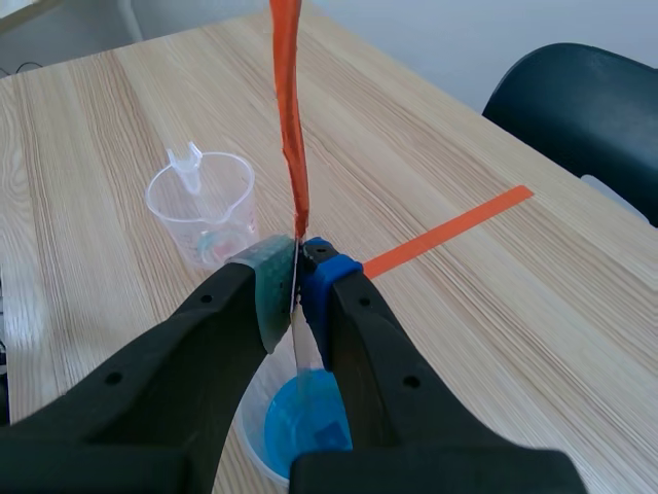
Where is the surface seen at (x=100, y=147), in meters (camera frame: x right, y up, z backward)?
(-0.318, 0.131, -0.537)

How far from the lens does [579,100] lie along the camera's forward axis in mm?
516

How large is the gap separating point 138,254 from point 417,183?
12.42 inches

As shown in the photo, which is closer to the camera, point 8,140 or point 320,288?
point 320,288

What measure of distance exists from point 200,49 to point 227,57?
63mm

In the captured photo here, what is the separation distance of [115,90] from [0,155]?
19.1cm

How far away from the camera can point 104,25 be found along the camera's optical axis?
116.3 cm

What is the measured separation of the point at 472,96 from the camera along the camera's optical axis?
37.31 inches

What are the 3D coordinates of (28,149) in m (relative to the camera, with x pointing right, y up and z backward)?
(-0.420, 0.130, -0.542)

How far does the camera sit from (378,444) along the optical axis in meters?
0.065

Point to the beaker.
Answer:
(304,417)

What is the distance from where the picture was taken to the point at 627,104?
1.572 feet

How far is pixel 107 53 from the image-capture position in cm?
72.7

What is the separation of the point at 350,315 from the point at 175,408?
0.037 meters

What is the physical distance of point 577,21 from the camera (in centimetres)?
75.4

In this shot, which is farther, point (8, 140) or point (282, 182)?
point (8, 140)

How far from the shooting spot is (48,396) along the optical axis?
0.322 m
